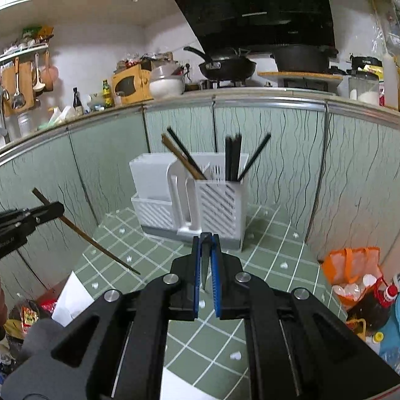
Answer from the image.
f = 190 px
**Question:** I need the actual distance from the spot at x=126, y=81 to the spot at x=215, y=179, not the on-screen one.
**Answer:** about 47.5 inches

**Question:** Please tell me the depth of the spot at x=268, y=266 as seen from the camera.
**Answer:** about 13.1 inches

**Question:** Tell me which of the spot at x=211, y=216 and the spot at x=80, y=160 sits nearer to the lens.
**Answer:** the spot at x=211, y=216

**Question:** Could you estimate how much farther the spot at x=328, y=211 is from the camera than the spot at x=215, y=179?
**Answer:** about 8.4 inches

**Question:** Work out how far the spot at x=254, y=198 is from the camera's viewpoint.
**Answer:** about 31.6 inches

**Question:** Camera-to-spot at x=126, y=81 range?
**Answer:** about 43.0 inches

**Question:** distance the spot at x=211, y=216 and the spot at x=268, y=266
**Answer:** about 5.8 inches

